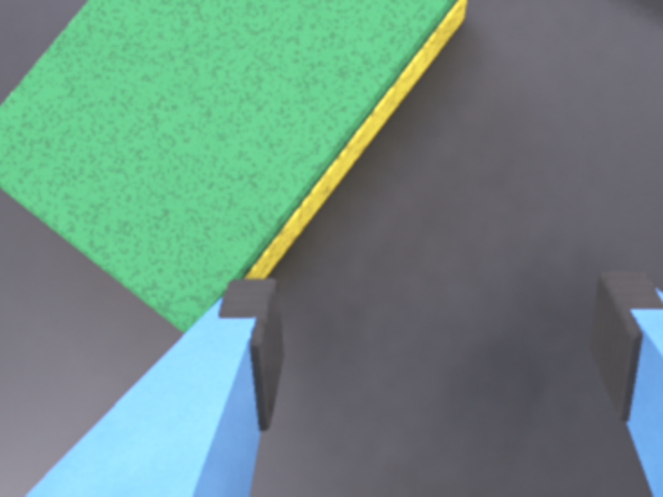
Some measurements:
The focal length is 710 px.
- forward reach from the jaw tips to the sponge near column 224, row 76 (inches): 1.0
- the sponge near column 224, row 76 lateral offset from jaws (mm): left 43
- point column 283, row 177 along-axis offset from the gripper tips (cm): 1.4
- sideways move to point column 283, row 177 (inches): left 1.2
